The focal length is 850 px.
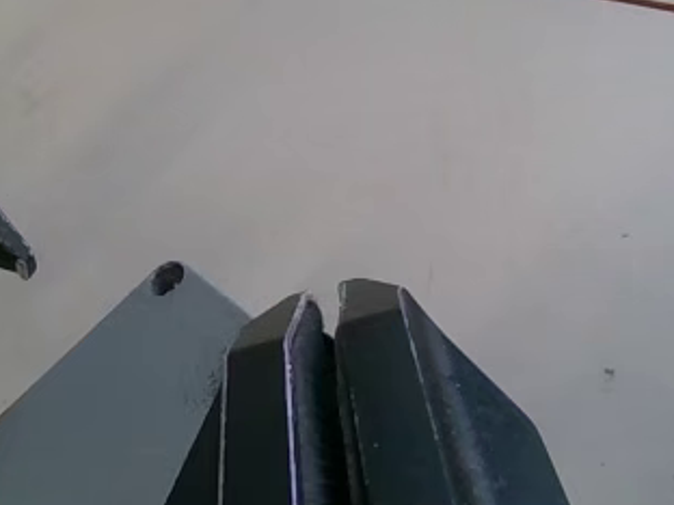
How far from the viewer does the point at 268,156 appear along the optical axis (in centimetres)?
25.5

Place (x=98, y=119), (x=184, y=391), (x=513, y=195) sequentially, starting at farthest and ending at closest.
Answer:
(x=98, y=119)
(x=513, y=195)
(x=184, y=391)

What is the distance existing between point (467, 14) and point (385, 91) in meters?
0.039

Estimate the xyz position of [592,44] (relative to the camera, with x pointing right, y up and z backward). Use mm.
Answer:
(69, 56, -237)

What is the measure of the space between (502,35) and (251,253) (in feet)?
0.322

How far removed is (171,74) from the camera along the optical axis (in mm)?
318

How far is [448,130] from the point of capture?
0.230 metres

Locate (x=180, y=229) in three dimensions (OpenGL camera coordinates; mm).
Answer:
(-46, 7, -247)

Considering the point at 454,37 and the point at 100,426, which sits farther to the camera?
the point at 454,37

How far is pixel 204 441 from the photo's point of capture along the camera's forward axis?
0.242 feet

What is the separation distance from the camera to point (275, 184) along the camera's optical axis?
244 millimetres

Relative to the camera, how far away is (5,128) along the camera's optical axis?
0.351 m

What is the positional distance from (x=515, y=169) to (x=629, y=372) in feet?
0.212

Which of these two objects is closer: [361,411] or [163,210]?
[361,411]

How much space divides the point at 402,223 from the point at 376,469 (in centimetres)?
14.7

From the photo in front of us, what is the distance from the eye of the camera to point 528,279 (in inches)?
7.34

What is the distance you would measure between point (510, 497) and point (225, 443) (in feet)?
0.078

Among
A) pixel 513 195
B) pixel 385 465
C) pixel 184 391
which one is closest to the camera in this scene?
pixel 385 465

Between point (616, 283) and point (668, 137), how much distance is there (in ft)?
0.155

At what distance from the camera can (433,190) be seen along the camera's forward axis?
21.5 cm

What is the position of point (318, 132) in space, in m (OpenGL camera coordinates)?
(-0.006, 0.035, -0.254)

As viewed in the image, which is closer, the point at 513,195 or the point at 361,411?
the point at 361,411

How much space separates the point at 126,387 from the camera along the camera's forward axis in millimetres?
139
